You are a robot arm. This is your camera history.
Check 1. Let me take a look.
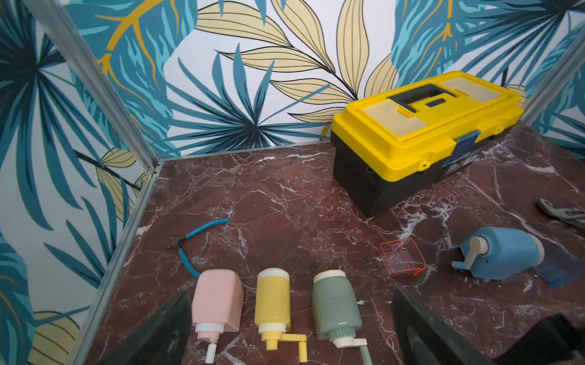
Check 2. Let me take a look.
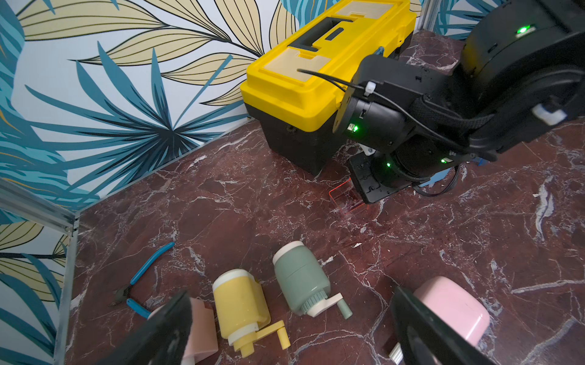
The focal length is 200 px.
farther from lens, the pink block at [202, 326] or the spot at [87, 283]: spot at [87, 283]
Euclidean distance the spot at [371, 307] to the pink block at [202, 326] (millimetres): 229
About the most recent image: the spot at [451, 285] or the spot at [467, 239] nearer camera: spot at [451, 285]
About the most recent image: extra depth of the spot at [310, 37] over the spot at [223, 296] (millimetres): 133
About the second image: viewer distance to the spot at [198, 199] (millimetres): 441
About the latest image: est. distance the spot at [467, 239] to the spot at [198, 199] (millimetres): 490
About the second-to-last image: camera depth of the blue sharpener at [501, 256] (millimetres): 308
